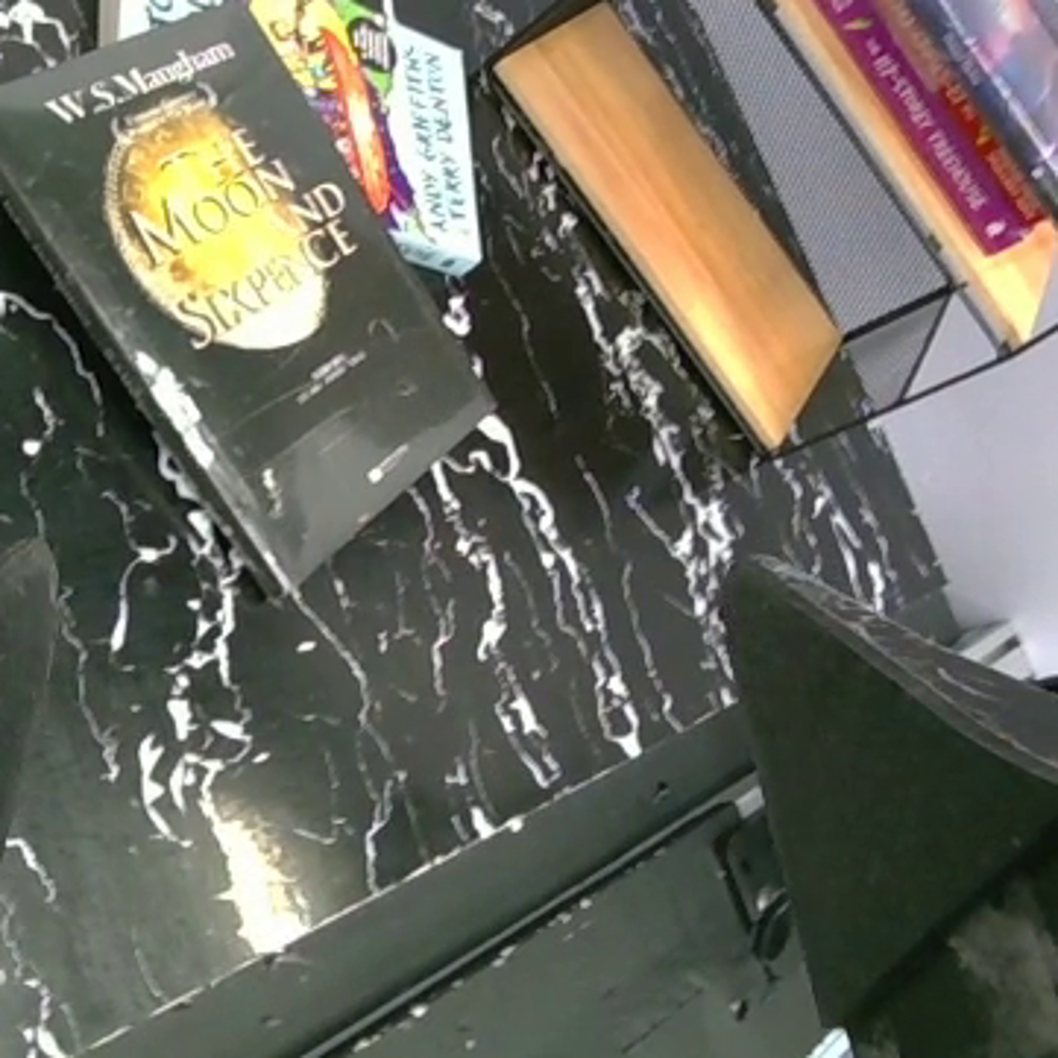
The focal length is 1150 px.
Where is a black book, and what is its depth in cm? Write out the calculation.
Location: (168, 171)
Edges: (91, 53), (388, 499)
Size in pixels = √((388 − 91)² + (499 − 53)²) = 536 px
True size ≈ 21.3 cm
Depth = focal length × true size / size in pixels = 1150 × 21.3 / 536 = 45.7 cm
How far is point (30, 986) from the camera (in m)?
0.348
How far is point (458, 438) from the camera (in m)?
0.513
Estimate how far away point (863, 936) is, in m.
0.107
